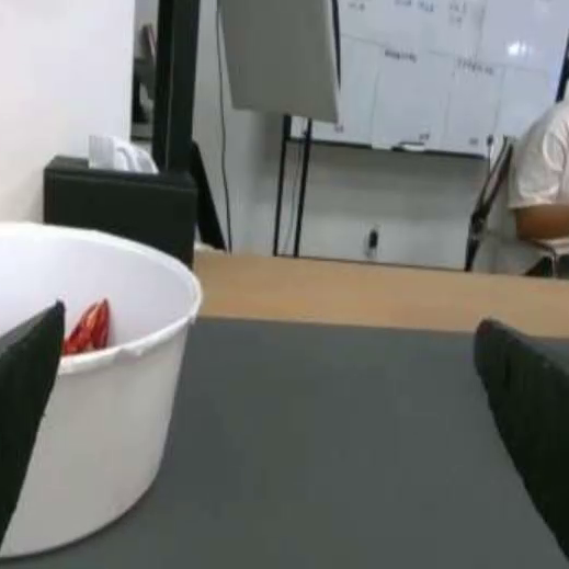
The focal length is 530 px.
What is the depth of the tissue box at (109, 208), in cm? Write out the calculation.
True span ≈ 19.8 cm
Edge pixels: (44, 198), (195, 221)
Span in pixels = √((195 − 44)² + (221 − 198)²) = 153 px
Depth = focal length × true span ÷ span in pixels = 530 × 19.8 ÷ 153 = 68.6 cm
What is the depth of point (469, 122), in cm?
302.9
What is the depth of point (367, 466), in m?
0.410
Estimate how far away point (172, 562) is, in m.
0.308
